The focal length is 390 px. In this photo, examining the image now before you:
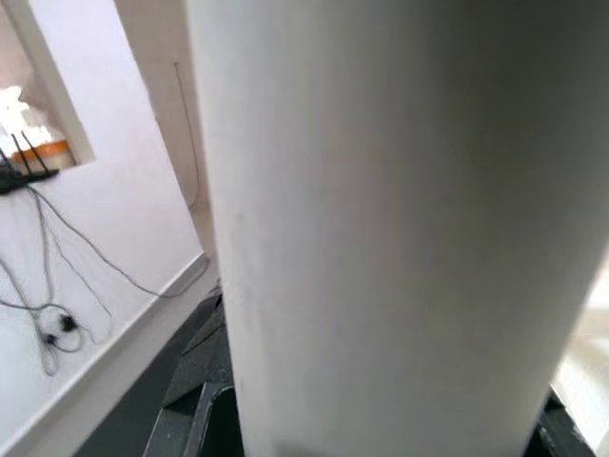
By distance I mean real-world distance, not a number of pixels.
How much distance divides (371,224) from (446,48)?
0.76 inches

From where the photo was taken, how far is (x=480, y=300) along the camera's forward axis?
1.84 inches

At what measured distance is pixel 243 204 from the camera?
4.9 centimetres

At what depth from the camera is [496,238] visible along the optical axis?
0.143 feet

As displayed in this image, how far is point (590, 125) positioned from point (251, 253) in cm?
4.1

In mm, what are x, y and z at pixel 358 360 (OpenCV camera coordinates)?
(7, 17, 50)

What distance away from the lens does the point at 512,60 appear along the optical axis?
3.7 centimetres

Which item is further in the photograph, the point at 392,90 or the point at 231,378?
the point at 231,378

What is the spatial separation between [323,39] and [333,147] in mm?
11

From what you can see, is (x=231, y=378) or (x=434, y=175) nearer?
(x=434, y=175)

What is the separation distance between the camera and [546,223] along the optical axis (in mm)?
44

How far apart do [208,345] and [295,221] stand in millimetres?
41

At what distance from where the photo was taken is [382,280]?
4.6 cm

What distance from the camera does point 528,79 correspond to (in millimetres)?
38

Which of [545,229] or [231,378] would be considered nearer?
[545,229]

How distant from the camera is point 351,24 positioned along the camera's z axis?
0.038 m

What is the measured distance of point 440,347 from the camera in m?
0.049

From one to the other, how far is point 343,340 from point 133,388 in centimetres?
46.9

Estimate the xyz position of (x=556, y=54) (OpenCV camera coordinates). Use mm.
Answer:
(24, -17, 37)

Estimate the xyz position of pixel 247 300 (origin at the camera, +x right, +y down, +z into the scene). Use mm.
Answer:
(-8, 10, 54)
